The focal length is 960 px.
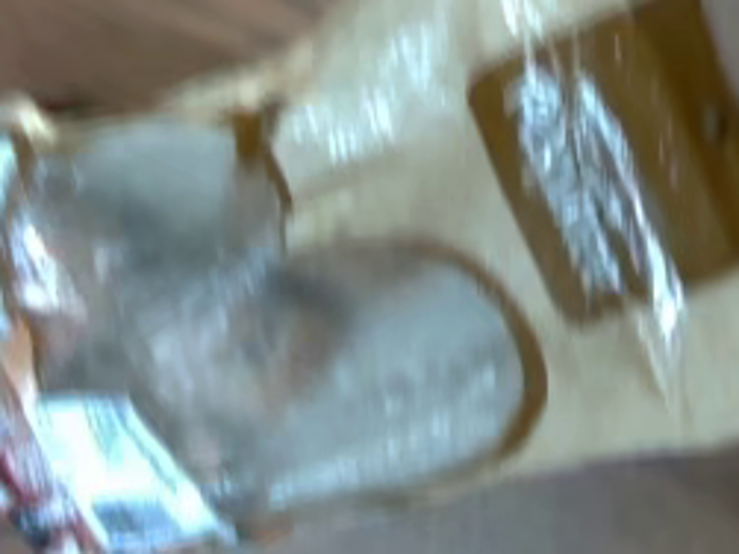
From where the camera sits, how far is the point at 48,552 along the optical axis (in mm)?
280

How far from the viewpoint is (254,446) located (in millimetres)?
250

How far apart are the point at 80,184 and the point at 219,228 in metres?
0.038

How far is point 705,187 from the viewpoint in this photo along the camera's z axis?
0.212m

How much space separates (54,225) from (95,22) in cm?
5.5

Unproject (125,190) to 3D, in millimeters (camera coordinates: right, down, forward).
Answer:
(-60, -22, 248)

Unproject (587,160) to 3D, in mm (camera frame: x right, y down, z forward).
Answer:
(50, -27, 213)

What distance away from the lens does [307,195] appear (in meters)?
0.233

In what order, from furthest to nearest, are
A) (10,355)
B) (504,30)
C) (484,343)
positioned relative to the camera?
(10,355), (484,343), (504,30)

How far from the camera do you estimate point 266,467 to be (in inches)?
9.95

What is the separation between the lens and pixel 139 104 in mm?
261

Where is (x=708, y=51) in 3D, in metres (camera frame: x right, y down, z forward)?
(0.080, -0.053, 0.214)

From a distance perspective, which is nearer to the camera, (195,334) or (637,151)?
(637,151)

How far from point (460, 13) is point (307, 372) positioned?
9.6cm

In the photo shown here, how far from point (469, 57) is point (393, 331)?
0.070m

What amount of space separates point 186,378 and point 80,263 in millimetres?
40

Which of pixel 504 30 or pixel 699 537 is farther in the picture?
pixel 699 537

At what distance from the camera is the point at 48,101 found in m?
0.268

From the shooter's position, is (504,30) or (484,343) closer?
(504,30)

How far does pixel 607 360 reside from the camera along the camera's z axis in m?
0.234

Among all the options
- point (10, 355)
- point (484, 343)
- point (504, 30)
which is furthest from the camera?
point (10, 355)

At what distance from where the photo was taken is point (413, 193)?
0.225m
